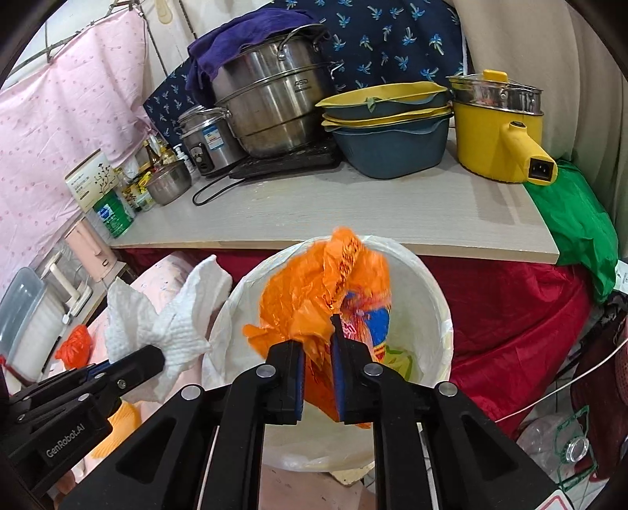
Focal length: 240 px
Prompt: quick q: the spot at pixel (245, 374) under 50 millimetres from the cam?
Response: nope

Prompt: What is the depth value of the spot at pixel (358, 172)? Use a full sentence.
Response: From where the picture was taken, the spot at pixel (358, 172) is about 424 millimetres away.

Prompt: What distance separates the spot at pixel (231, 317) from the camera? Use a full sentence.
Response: The camera sees the spot at pixel (231, 317) at a depth of 269 millimetres.

